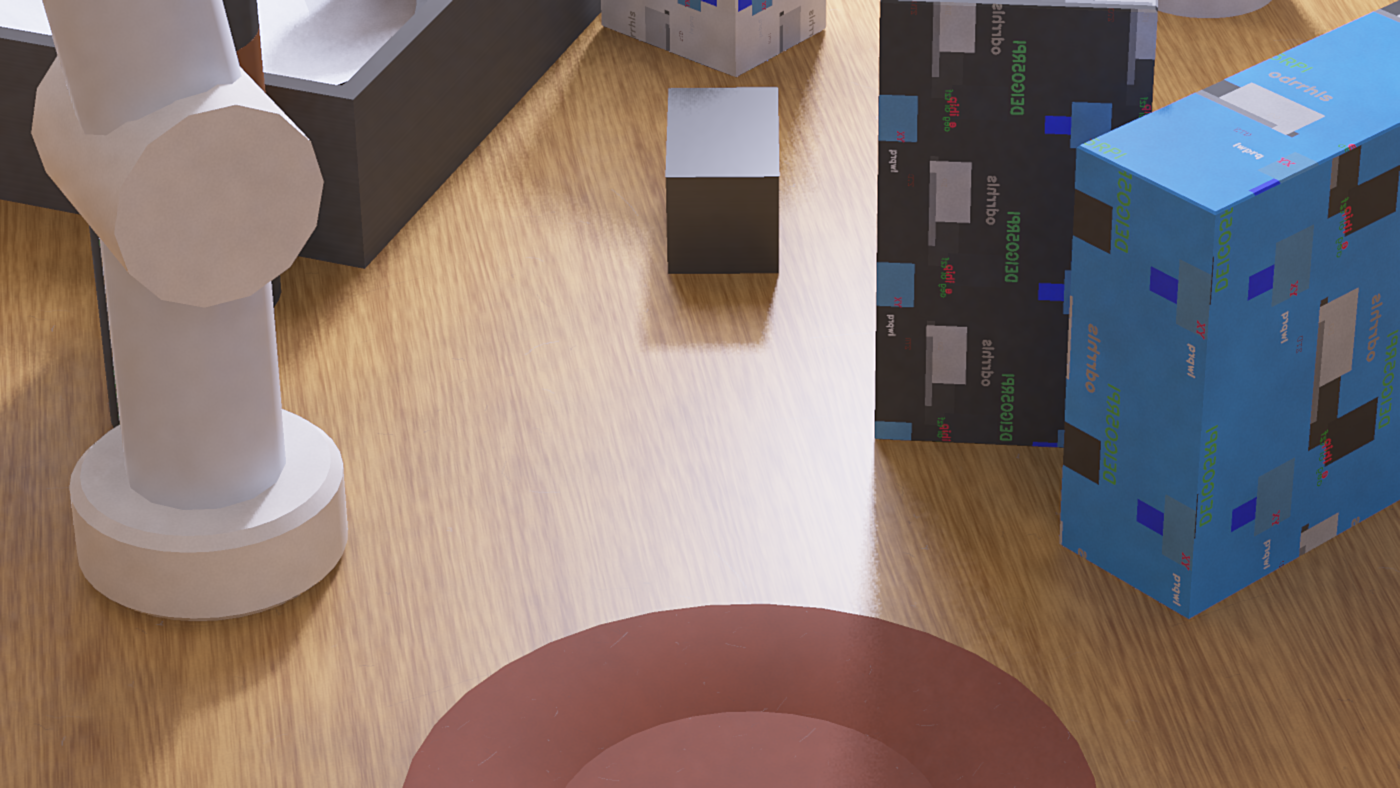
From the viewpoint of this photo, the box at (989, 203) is 1.34m away.
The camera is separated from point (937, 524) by 1.35m.
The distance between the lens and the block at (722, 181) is 1.48m.
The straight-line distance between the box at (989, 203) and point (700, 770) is 0.24m.
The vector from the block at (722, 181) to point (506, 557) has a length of 0.21m.
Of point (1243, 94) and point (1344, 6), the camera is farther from point (1344, 6).
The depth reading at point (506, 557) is 1.34m.
